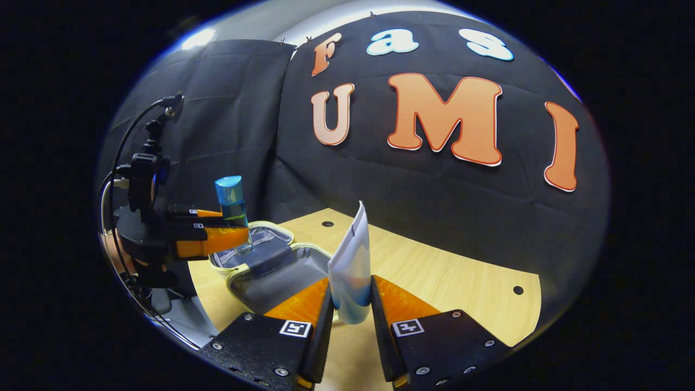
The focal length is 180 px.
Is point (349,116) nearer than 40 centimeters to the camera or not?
no
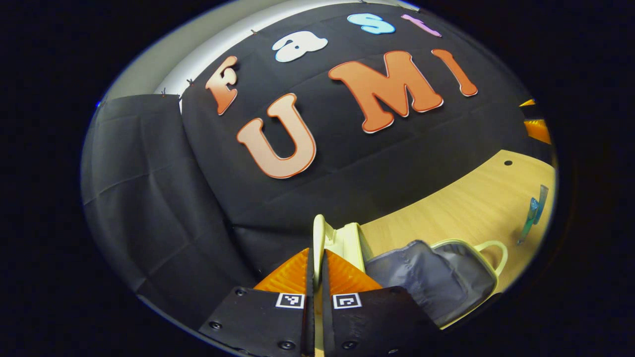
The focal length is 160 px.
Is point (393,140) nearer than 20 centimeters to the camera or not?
no
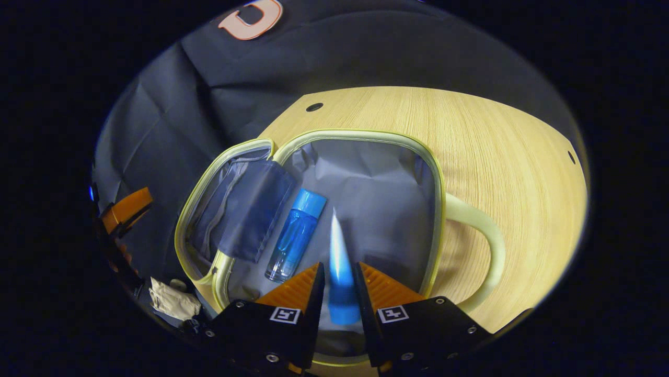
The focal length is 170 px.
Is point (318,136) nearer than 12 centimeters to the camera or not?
no
